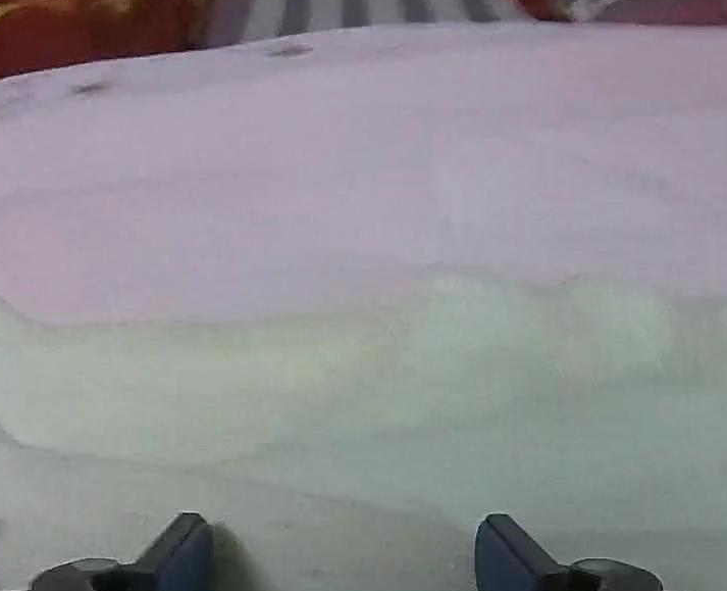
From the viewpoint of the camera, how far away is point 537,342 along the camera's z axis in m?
0.203

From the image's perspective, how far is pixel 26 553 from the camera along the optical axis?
0.158 m

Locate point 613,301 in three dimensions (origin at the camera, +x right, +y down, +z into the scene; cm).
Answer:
(7.3, 0.1, 21.4)

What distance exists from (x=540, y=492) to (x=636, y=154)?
165mm

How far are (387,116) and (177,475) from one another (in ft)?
0.608

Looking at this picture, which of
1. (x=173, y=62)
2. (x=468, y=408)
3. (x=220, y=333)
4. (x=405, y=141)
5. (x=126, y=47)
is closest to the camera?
(x=468, y=408)

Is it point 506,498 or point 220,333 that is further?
point 220,333

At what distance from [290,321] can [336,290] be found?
1.8 cm

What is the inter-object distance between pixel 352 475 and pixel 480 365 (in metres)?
0.047

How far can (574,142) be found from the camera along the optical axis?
287mm

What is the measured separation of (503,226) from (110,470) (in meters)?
0.145

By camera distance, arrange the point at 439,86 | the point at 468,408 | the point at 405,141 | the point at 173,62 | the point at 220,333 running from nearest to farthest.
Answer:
the point at 468,408
the point at 220,333
the point at 405,141
the point at 439,86
the point at 173,62

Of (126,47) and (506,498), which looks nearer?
(506,498)

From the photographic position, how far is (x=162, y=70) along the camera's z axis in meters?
0.370

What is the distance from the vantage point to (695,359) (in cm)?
19.4

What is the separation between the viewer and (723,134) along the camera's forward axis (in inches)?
11.60

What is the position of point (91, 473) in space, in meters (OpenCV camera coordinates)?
(-0.067, 0.043, 0.176)

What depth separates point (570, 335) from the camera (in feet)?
0.670

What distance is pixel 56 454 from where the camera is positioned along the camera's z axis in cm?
18.1

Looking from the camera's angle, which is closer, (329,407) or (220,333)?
(329,407)

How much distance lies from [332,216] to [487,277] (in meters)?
0.060

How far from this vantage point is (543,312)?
211 mm

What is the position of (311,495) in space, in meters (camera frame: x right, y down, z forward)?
(-0.012, 0.045, 0.169)
